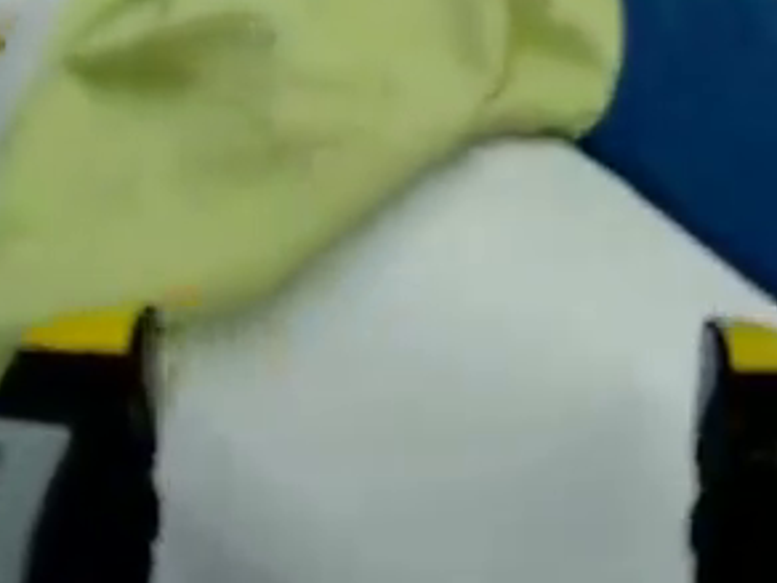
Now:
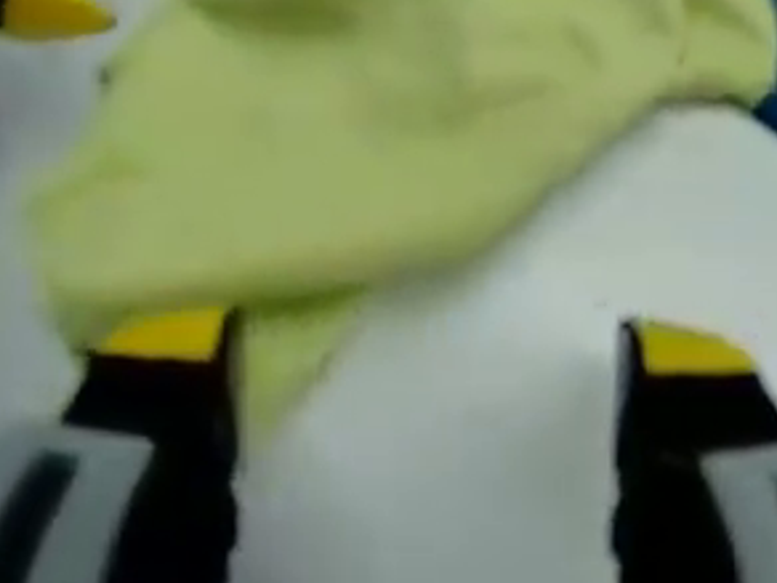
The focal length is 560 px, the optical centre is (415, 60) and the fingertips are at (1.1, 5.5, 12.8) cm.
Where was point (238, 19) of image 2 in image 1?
[106, 80]
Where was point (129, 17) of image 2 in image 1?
[25, 80]
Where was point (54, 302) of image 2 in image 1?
out of view
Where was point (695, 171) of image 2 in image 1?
[498, 210]
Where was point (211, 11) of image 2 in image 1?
[85, 76]
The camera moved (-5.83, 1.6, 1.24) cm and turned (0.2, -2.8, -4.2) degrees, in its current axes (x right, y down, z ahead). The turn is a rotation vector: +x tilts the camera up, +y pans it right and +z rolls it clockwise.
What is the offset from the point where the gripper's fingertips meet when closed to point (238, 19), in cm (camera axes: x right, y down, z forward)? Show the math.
In image 1: (106, 80)
Lens distortion: too large to triangulate
Estimated depth ≈ 22.6 cm
Right of the camera ≈ -7.5 cm
Down from the camera ≈ -1.7 cm
Offset = (right, down, depth) − fingertips = (-7.5, -1.7, 22.6) − (1.1, 5.5, 12.8) = (-8.6, -7.2, 9.8) cm
Between the fingers? no
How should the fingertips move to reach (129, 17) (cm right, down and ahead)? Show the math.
In image 1: (25, 80)
Lens distortion: too large to triangulate
Estimated depth ≈ 25.2 cm
Right of the camera ≈ -14.3 cm
Down from the camera ≈ -2.1 cm
Offset = (right, down, depth) − fingertips = (-14.3, -2.1, 25.2) − (1.1, 5.5, 12.8) = (-15.4, -7.6, 12.4) cm
Between the fingers? no
